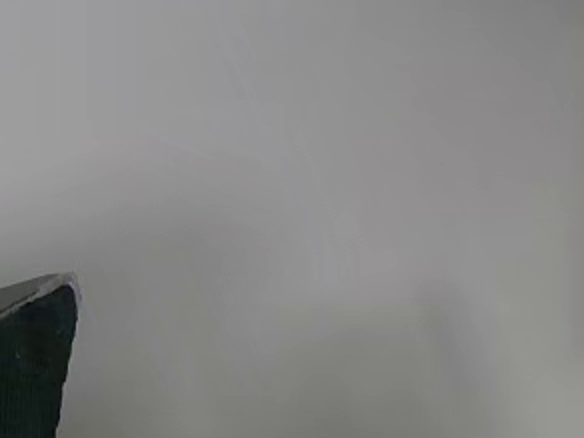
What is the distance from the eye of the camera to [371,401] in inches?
6.13

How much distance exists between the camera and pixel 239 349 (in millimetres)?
163

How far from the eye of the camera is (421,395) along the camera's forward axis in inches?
6.12

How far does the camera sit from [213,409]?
15.3cm

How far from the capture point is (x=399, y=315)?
168mm

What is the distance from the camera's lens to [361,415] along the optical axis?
0.505ft

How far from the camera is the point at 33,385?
0.277 feet
